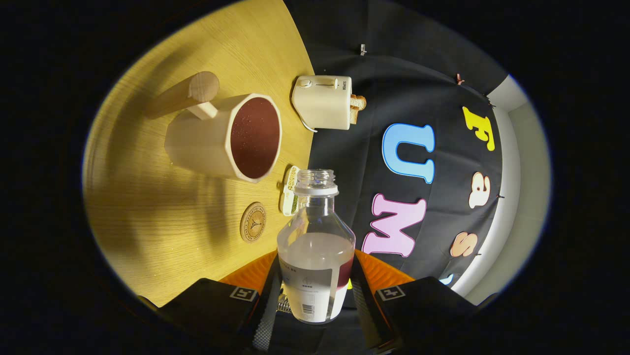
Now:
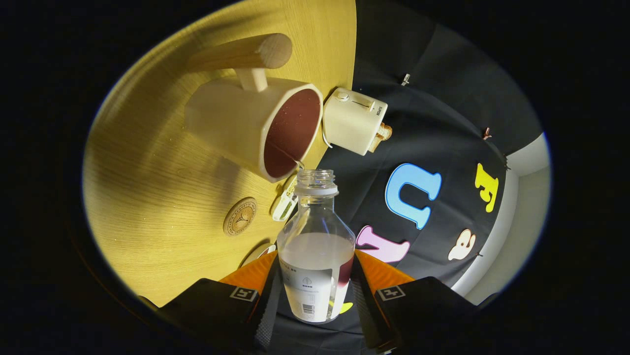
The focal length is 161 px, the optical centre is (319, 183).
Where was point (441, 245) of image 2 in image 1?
[457, 194]
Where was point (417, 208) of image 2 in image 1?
[419, 164]
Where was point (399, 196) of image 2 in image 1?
[398, 157]
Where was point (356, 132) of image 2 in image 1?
[331, 111]
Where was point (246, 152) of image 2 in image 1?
[223, 168]
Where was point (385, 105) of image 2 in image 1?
[348, 79]
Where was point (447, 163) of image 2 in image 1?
[432, 114]
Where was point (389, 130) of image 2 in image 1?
[362, 99]
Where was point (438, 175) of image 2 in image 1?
[428, 127]
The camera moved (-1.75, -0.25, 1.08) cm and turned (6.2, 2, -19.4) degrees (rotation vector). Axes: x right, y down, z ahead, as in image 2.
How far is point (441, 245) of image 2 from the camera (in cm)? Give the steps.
Match in image 1: (457, 194)
Lens distortion: too large to triangulate
Depth by eye ~ 65.0 cm
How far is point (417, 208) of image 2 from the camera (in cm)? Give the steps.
Match in image 1: (419, 164)
Lens distortion: too large to triangulate
Depth by eye ~ 70.5 cm
